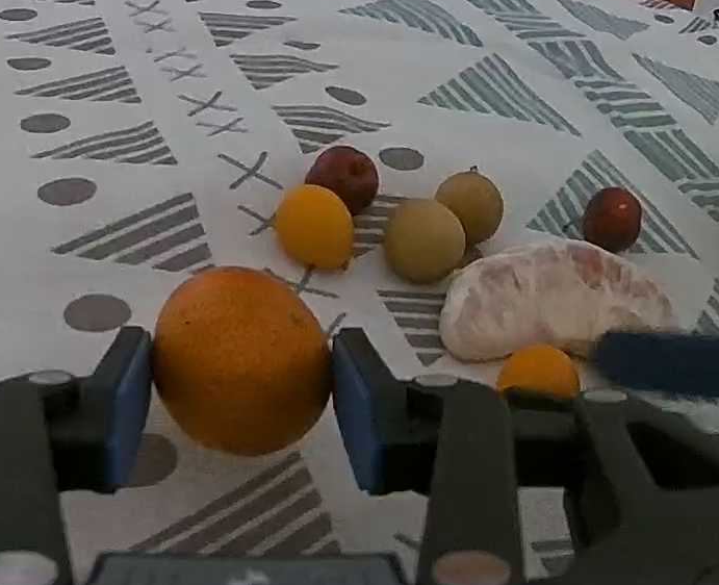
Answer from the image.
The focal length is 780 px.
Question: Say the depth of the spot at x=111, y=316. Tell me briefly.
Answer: I'd estimate 205 mm.

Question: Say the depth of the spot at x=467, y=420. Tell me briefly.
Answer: I'd estimate 98 mm.

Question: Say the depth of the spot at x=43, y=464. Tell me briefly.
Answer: I'd estimate 79 mm.

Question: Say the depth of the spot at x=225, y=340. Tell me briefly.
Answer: I'd estimate 143 mm.

